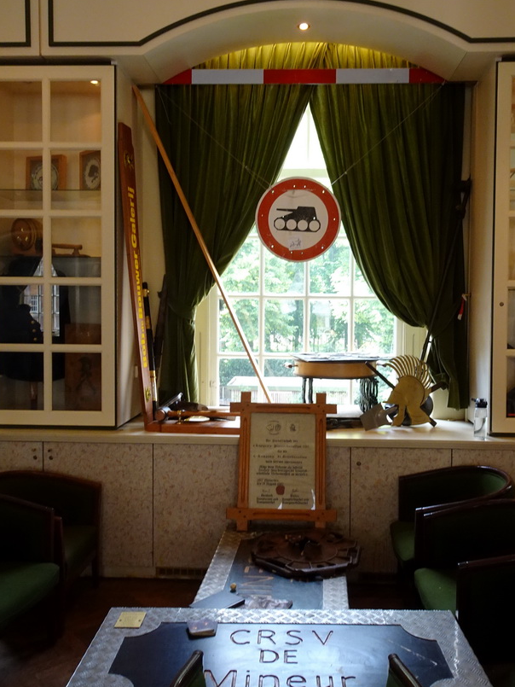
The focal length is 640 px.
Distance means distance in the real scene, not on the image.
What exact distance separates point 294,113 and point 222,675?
128 inches

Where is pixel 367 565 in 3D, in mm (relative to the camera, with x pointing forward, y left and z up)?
(3648, -624, -1260)

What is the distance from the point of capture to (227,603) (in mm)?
2625

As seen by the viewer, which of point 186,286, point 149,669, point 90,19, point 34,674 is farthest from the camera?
point 186,286

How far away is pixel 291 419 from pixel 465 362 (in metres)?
1.24

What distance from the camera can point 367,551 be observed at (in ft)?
11.9

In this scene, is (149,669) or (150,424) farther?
(150,424)

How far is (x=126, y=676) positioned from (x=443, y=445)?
223cm

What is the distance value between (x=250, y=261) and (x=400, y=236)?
1012 mm

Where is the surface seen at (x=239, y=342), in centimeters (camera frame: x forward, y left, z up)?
(440, 12, 1)

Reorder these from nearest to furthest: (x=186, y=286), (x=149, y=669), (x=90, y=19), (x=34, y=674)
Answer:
(x=149, y=669) → (x=34, y=674) → (x=90, y=19) → (x=186, y=286)

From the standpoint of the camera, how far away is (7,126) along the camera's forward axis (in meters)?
3.77

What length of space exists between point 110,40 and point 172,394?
7.07 ft

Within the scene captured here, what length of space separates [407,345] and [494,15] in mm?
1993

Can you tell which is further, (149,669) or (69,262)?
(69,262)

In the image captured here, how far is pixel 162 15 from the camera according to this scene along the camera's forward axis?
3451 millimetres

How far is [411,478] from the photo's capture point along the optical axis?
3435 mm

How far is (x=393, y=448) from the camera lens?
3.58 metres

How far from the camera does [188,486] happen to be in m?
3.70

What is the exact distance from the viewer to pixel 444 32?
3327mm

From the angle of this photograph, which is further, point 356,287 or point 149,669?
point 356,287

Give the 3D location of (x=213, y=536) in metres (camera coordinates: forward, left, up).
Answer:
(3.71, 0.25, -1.10)

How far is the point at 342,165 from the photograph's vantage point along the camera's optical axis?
4.02 meters
